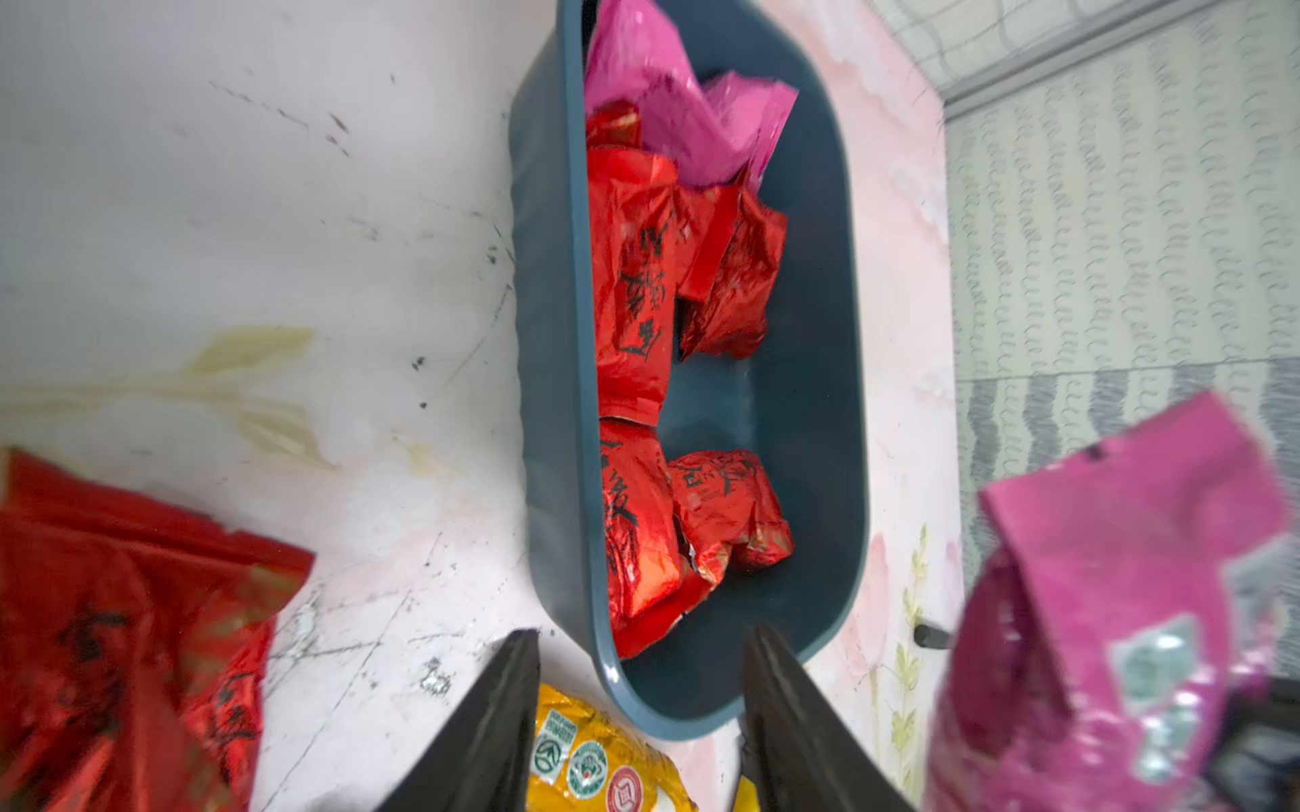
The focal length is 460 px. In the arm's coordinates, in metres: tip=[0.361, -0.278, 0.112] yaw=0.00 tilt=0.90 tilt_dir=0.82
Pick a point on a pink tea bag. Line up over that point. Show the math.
Pink tea bag: pixel (1117, 621)
Spot straight below the gripper: (476, 576)
Gap right in the image ≈ 0.051 m
Gap up in the image ≈ 0.011 m (as if seen from straight overhead; perspective puts the point's pixel below the landing spot)
Image right, in the arm's axes = (cos(yaw), sin(yaw)) = (cos(0.00), sin(0.00)) = (1.000, 0.000)
Image up, in the arm's axes = (-sin(yaw), cos(yaw)) = (0.000, 1.000)
Move = gap right * image right + gap up * image up = 0.051 * (1.000, 0.000) + 0.011 * (0.000, 1.000) = (0.051, 0.011) m
Target = tip + move = (0.361, -0.278) + (0.051, 0.011) = (0.412, -0.267) m
Distance to move = sqrt(0.051^2 + 0.011^2) = 0.052 m
Lined up to begin with (within 0.02 m)? 0.052 >= 0.02, so no
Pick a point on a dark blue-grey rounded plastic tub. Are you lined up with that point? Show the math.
Dark blue-grey rounded plastic tub: pixel (778, 404)
Spot straight below the gripper: (476, 576)
Gap right in the image ≈ 0.151 m
Gap up in the image ≈ 0.068 m
Image right, in the arm's axes = (cos(yaw), sin(yaw)) = (cos(0.00), sin(0.00)) = (1.000, 0.000)
Image up, in the arm's axes = (-sin(yaw), cos(yaw)) = (0.000, 1.000)
Move = gap right * image right + gap up * image up = 0.151 * (1.000, 0.000) + 0.068 * (0.000, 1.000) = (0.151, 0.068) m
Target = tip + move = (0.361, -0.278) + (0.151, 0.068) = (0.512, -0.210) m
Distance to move = sqrt(0.151^2 + 0.068^2) = 0.166 m
Lined up (within 0.02 m)? 0.166 >= 0.02, so no
